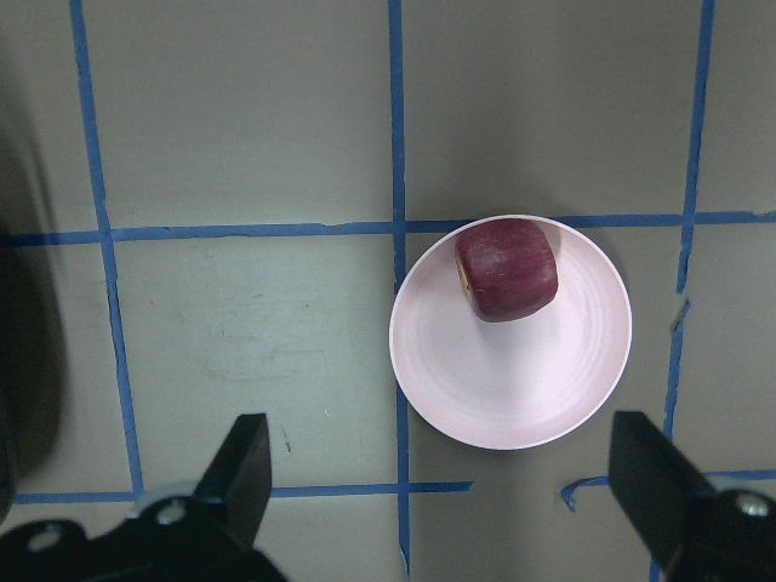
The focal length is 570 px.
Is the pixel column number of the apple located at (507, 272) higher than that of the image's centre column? yes
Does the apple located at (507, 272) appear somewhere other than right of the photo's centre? no
